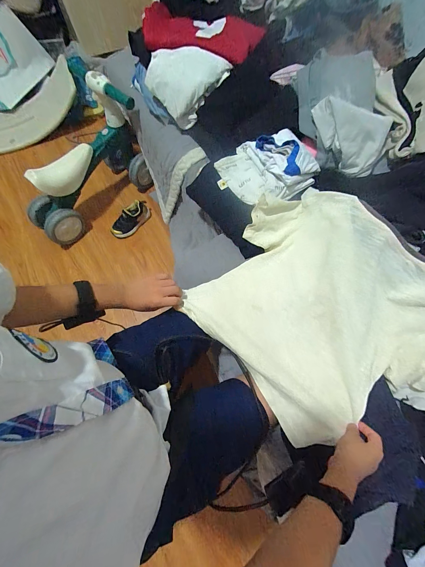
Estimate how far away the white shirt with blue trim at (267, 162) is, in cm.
57.3
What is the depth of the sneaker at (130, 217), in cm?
103.4
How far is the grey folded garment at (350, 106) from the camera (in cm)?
57.1
